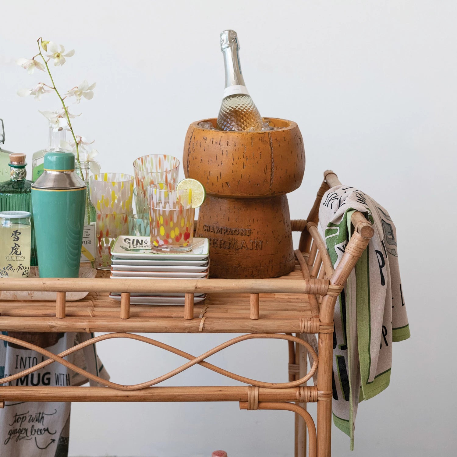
The champagne bottle at (236, 91) lies at a distance from the clear glass bottle at (87, 218) of about 36cm.
The z-distance from the camera to the white square plate at (158, 275) is 151cm.
Seen from the camera, the resin cork ice bucket at (246, 196) lies at a depth of 161cm.
The teal cocktail shaker lies at roughly 151cm from the camera.
The surface at (277, 178) sits 160cm from the camera.
The z-distance from the camera to the clear glass bottle at (87, 218) is 165cm.
